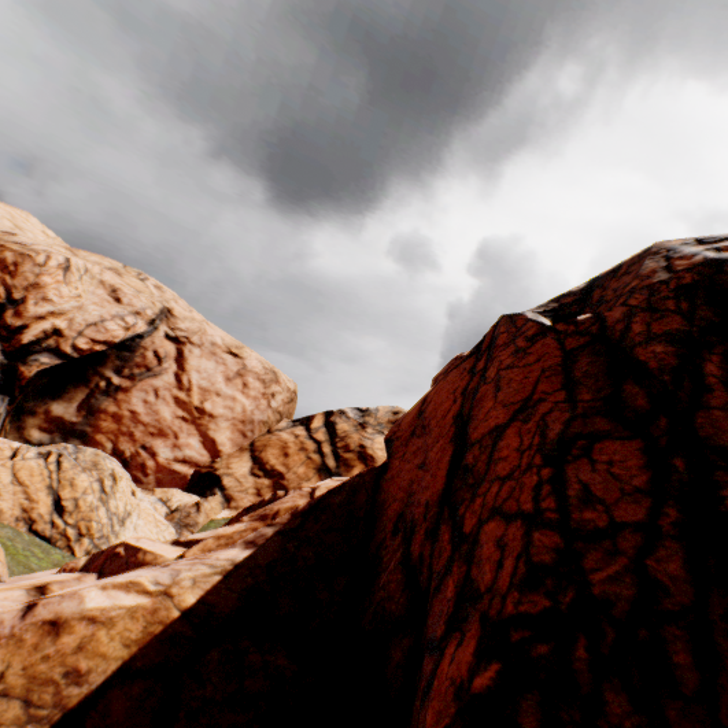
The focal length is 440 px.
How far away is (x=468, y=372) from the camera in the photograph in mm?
13096

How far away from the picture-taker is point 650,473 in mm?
6722

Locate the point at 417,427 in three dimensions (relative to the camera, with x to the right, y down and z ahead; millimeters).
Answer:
(1740, 2045, 13991)

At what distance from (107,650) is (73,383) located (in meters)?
31.2

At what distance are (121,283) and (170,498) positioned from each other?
18.8m

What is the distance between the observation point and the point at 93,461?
26.1 meters

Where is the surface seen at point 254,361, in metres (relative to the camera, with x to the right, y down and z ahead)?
(-10.90, -0.19, 44.19)

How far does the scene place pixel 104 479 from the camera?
25.5 meters

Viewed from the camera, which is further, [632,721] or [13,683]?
[13,683]

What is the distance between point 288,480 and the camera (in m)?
36.5

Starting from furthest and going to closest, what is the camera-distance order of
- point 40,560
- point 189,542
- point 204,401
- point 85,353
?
point 204,401
point 85,353
point 40,560
point 189,542

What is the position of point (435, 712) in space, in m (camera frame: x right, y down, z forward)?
(1.04, 5.01, 6.22)

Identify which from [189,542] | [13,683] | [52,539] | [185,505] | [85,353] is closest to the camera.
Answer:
[13,683]

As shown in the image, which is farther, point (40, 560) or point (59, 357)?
point (59, 357)

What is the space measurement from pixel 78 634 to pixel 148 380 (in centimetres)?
3112

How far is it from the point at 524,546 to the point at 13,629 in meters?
10.5

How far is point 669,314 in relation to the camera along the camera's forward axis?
849 cm

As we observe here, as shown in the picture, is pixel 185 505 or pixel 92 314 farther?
pixel 92 314

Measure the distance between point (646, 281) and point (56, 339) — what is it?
121 feet

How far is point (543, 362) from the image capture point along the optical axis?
9.55 m

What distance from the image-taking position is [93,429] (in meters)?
34.7

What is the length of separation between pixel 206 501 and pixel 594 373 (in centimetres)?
3105

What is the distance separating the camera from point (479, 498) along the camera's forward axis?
856cm
